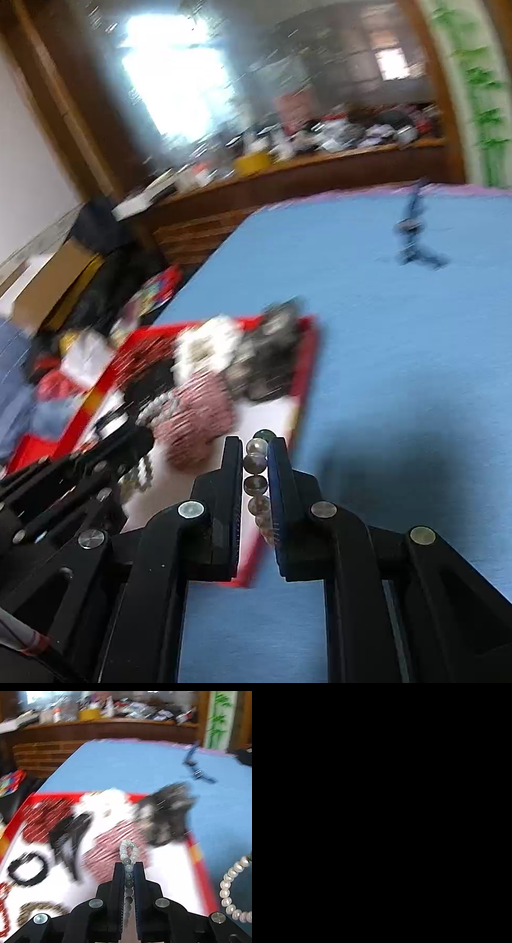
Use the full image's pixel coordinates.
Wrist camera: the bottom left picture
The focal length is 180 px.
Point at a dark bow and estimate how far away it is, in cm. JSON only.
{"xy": [166, 812], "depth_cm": 23.4}
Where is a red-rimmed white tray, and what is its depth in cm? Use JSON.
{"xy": [194, 843], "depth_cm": 22.4}
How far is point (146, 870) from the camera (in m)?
0.218
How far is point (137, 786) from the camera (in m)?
0.399
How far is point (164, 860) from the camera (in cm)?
23.2
